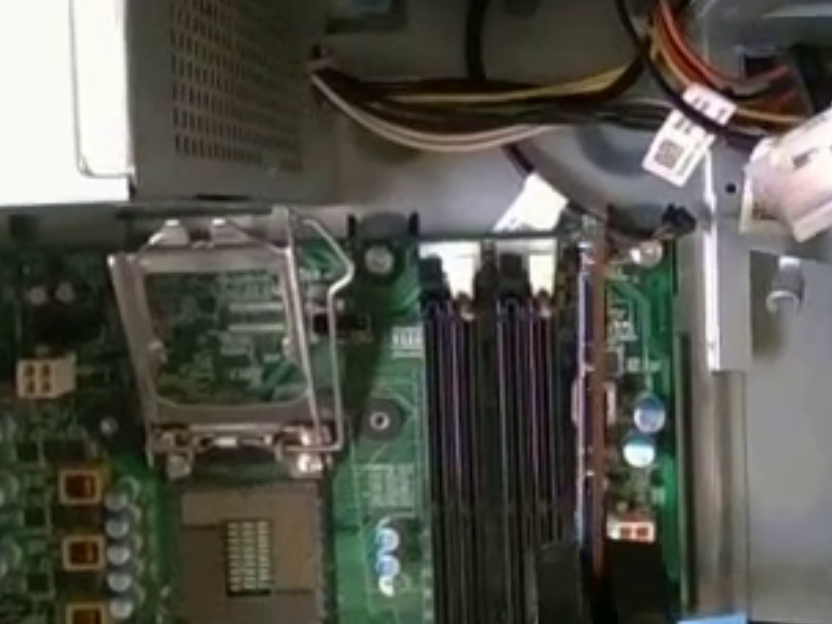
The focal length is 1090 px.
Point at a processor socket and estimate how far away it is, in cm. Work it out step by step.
Position in the image: (240, 540)
Edges: (177, 558), (325, 558)
Size in pixels = 325 − 177 = 148 px
Actual size ≈ 4.1 cm
Distance = focal length × actual size ÷ size in pixels = 1090 × 4.1 ÷ 148 = 30.2 cm
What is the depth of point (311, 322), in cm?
28.4
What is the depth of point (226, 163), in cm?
19.9
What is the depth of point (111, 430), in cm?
29.7
